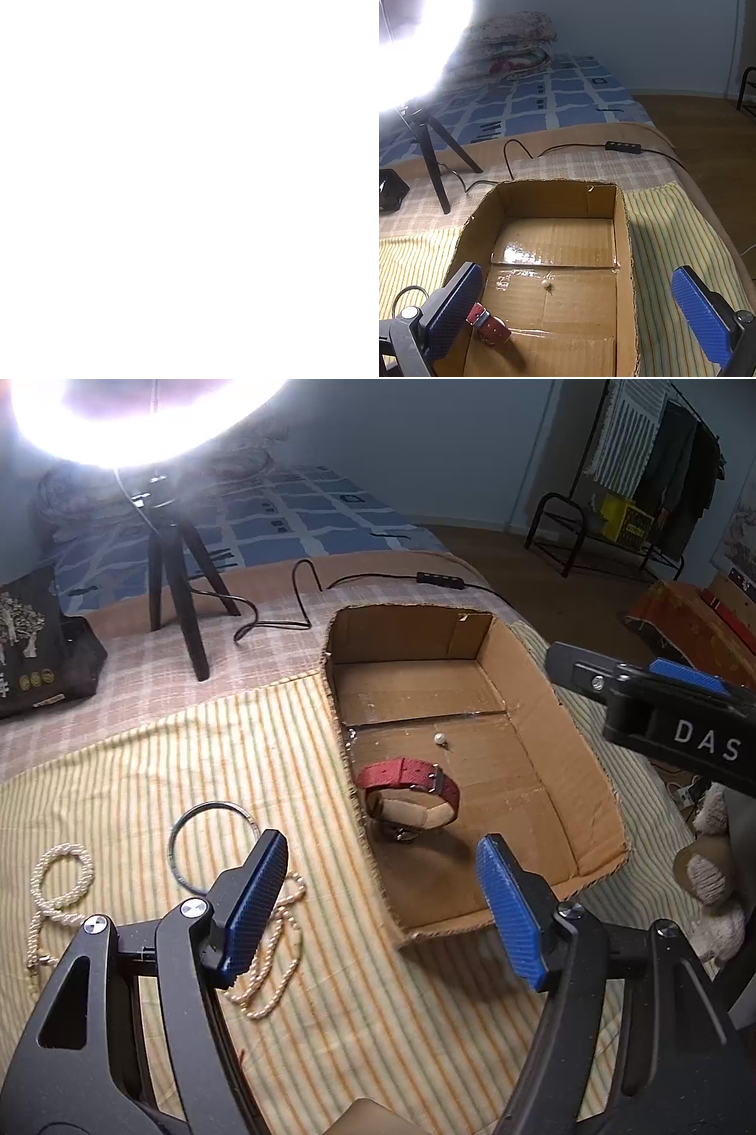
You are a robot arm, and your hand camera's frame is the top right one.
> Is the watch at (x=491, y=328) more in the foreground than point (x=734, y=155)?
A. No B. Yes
B.
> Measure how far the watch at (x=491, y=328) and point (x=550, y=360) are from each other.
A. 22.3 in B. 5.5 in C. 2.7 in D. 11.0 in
C.
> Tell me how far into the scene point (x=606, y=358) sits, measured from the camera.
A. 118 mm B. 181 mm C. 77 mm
B.
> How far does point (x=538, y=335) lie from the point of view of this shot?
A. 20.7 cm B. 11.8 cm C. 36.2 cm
A.
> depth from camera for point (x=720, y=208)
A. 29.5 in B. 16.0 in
A.
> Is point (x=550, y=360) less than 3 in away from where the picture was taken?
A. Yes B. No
B.
